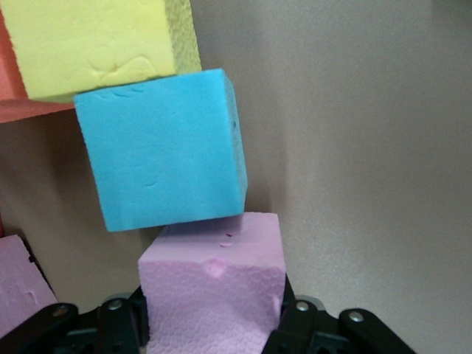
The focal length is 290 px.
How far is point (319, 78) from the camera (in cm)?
16.0
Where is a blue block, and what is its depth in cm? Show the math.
Position in the image: (163, 136)
Endpoints: (151, 80), (176, 222)
Apparent size = sqrt((176 - 151)^2 + (222 - 80)^2) = 144 px
Physical size ≈ 5.7 cm
Depth = focal length * physical size / apparent size = 290 * 5.7 / 144 = 11.5 cm
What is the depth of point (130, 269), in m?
0.191
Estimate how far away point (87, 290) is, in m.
0.197
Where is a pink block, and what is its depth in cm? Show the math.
Position in the image: (212, 274)
Endpoints: (144, 294), (284, 279)
Apparent size = sqrt((284 - 144)^2 + (294 - 279)^2) = 141 px
Physical size ≈ 5.9 cm
Depth = focal length * physical size / apparent size = 290 * 5.9 / 141 = 12.1 cm
